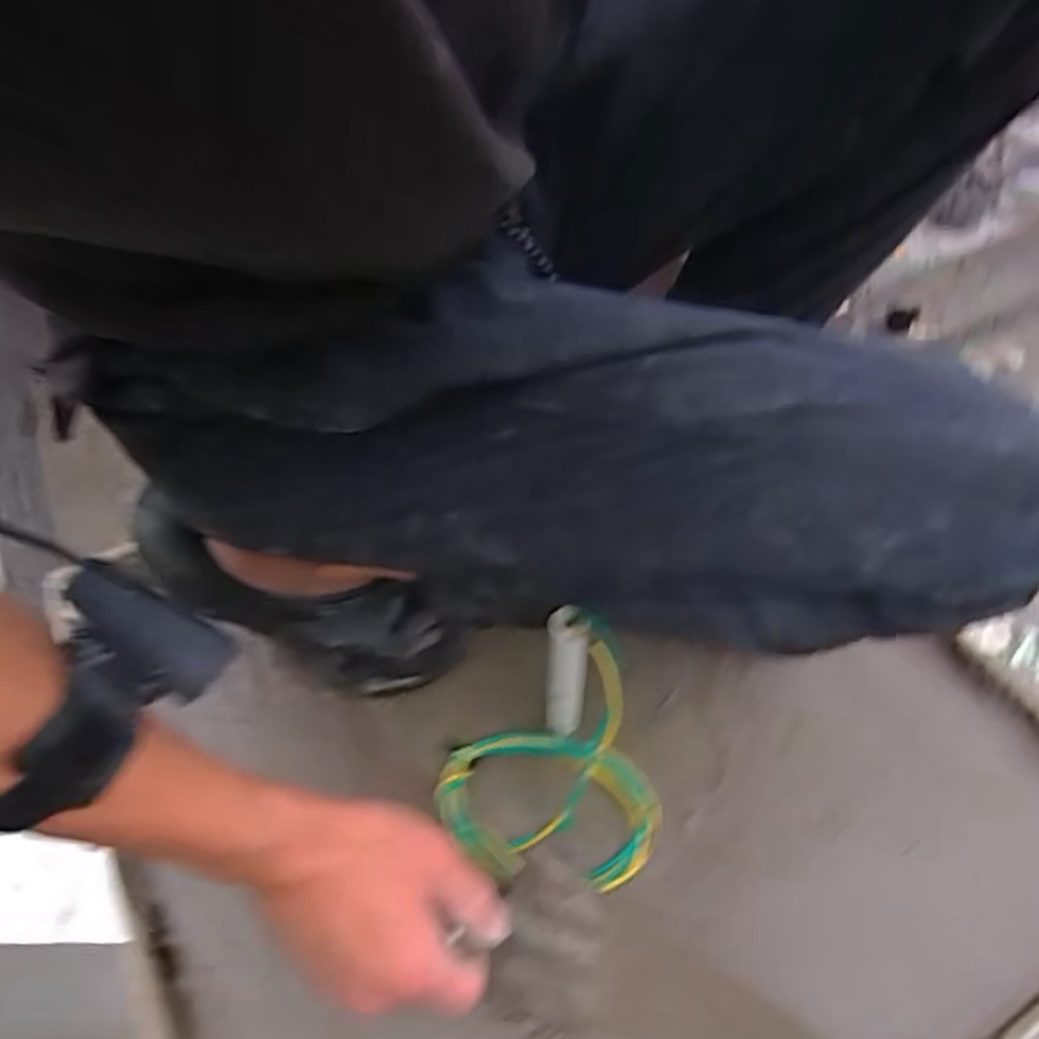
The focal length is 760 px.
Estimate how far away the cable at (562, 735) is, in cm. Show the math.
Endpoints: (591, 622), (591, 884)
Actual span ≈ 16.5 cm
Span in pixels = 884 - 622 = 262 px
Distance from the camera = focal length × actual span / span in pixels = 760 × 16.5 / 262 = 47.9 cm
